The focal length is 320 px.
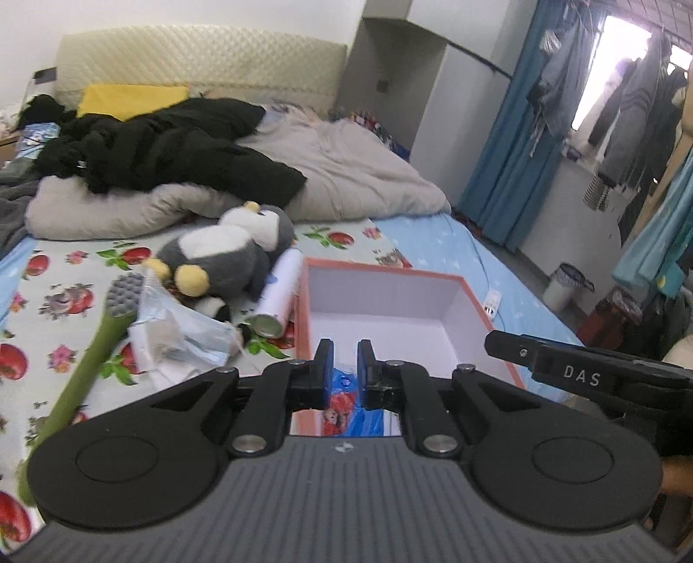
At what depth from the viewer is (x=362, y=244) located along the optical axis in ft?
2.74

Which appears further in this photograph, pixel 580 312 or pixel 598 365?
pixel 580 312

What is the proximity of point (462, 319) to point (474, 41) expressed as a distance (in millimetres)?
1933

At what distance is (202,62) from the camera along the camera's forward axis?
56.42 inches

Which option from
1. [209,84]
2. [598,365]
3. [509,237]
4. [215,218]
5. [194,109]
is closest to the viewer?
[598,365]

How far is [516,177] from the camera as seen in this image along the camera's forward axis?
6.808 ft

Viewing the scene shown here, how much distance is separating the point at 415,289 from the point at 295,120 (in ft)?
3.06

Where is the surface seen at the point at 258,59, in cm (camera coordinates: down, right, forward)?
(-125.5, -51.6, 156.7)

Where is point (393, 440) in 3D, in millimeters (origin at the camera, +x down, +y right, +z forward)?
(35, 10, 61)

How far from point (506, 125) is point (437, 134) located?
64.6 cm

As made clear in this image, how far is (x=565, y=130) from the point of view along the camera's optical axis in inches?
45.53

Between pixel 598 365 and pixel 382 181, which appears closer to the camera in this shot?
pixel 598 365

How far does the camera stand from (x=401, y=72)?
6.351ft

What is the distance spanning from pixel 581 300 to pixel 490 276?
1619 millimetres

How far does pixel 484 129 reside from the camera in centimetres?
215.9

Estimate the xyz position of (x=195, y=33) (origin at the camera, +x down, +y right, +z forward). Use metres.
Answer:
(-1.344, -0.845, 1.304)

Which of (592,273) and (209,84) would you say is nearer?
(209,84)

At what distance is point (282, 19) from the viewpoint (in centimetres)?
150.7

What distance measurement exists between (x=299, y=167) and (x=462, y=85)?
161.6 centimetres

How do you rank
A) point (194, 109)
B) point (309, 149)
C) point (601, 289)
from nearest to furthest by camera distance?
point (194, 109), point (309, 149), point (601, 289)

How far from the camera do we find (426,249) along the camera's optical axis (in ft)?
2.94

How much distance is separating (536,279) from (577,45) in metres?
1.67

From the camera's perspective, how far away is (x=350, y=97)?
201.2 cm
